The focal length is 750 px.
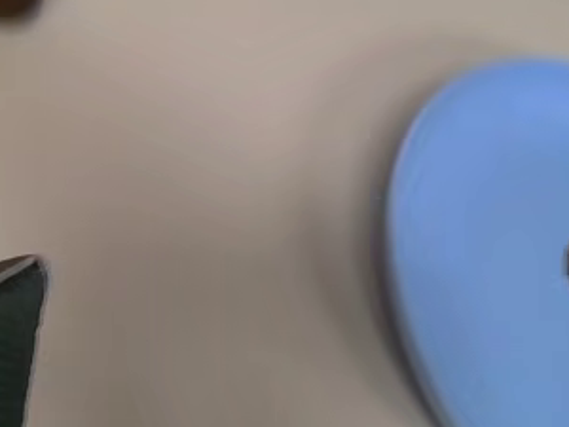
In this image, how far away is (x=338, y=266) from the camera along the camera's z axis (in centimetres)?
23.0

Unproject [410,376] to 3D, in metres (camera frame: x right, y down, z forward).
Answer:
(0.037, 0.048, 0.221)

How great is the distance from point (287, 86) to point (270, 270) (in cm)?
6.9

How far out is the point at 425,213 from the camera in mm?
241

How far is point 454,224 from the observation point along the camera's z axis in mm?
245

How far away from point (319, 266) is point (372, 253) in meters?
0.020

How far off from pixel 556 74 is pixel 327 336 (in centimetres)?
14.4

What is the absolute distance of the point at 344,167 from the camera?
0.816ft

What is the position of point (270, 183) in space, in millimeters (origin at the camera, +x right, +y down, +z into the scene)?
(-5, -9, 234)

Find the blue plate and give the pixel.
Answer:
(518, 291)

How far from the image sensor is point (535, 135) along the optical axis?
28.2 cm

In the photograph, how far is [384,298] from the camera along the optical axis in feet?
0.757

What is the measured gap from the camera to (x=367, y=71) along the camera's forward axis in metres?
0.273

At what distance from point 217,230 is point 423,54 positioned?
0.398 ft

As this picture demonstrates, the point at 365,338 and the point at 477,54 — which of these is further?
the point at 477,54

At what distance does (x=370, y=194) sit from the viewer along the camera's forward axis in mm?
248
